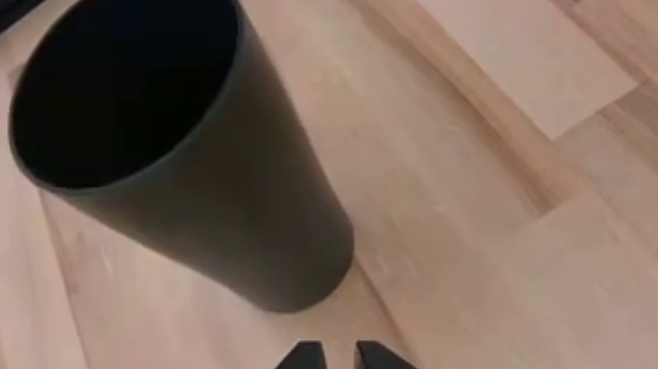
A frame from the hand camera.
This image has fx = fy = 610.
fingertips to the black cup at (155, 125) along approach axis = 125 millimetres.
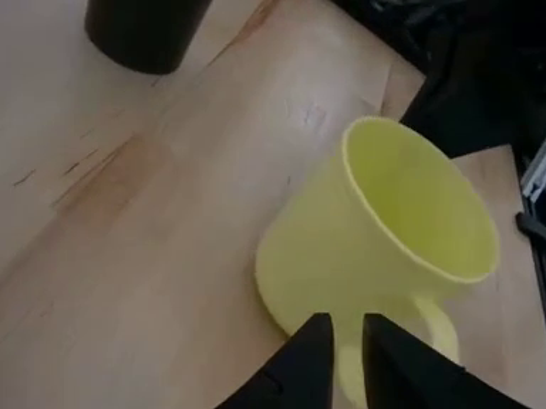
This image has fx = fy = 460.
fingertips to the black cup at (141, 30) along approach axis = 195 millimetres.
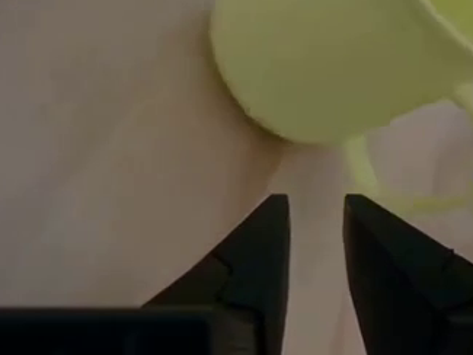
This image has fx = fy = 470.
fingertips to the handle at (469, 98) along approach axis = 41 millimetres.
